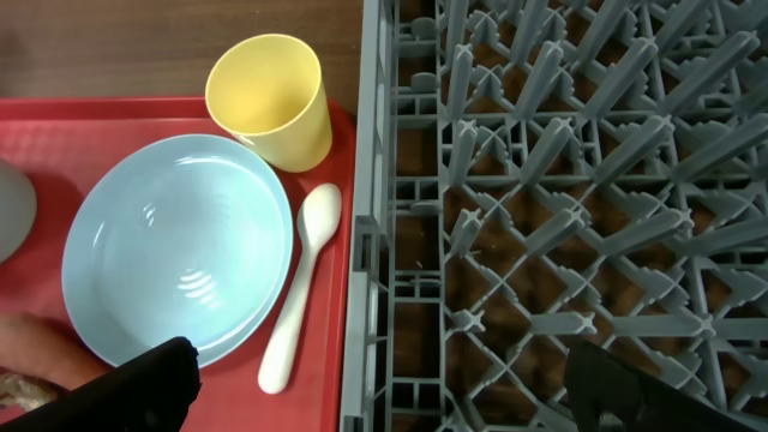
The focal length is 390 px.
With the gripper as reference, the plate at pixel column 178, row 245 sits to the left.
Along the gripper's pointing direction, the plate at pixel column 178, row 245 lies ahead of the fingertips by 0.200 metres.
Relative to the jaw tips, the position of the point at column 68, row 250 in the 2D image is higher.
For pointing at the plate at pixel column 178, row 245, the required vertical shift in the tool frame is down.
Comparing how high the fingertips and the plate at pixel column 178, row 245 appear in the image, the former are lower.
